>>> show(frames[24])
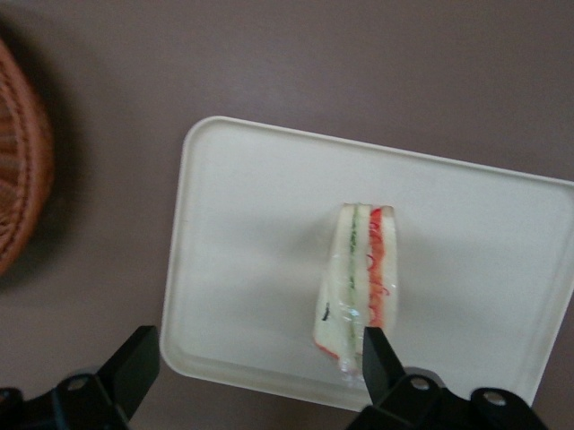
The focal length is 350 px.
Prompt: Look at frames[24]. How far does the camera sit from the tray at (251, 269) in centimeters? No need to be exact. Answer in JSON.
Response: {"value_cm": 34}

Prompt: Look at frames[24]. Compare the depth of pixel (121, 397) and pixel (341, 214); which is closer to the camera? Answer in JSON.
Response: {"value": "pixel (121, 397)"}

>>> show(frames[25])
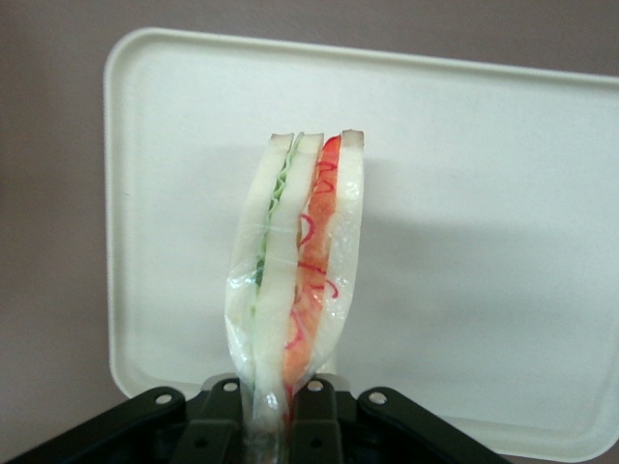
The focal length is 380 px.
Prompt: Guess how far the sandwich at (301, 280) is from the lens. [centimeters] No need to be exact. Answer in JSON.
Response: {"value_cm": 12}

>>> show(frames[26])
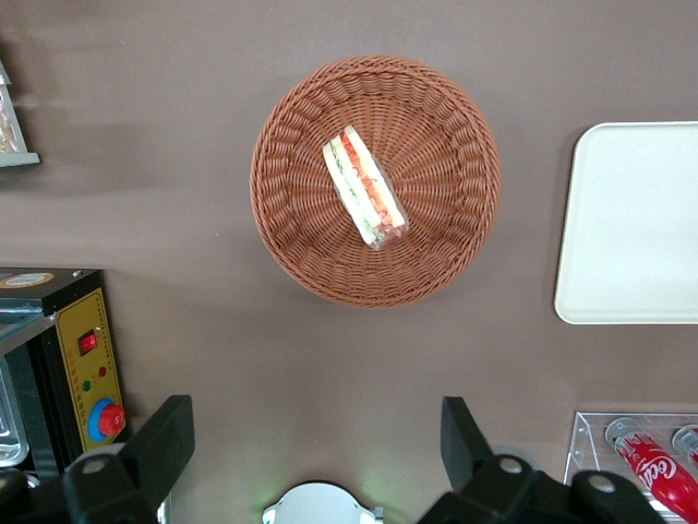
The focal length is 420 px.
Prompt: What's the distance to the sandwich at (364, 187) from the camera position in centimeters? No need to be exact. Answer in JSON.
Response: {"value_cm": 46}

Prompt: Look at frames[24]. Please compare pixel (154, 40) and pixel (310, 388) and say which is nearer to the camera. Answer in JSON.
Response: {"value": "pixel (154, 40)"}

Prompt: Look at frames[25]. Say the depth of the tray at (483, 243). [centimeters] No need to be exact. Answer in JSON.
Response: {"value_cm": 25}

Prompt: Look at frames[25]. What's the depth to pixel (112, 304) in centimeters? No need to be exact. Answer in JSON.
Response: {"value_cm": 28}

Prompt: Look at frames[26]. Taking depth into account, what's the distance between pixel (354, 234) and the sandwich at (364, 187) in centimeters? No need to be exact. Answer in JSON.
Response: {"value_cm": 11}

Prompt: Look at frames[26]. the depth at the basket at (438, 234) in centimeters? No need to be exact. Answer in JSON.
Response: {"value_cm": 55}

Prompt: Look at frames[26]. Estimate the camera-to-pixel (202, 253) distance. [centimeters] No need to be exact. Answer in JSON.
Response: {"value_cm": 58}

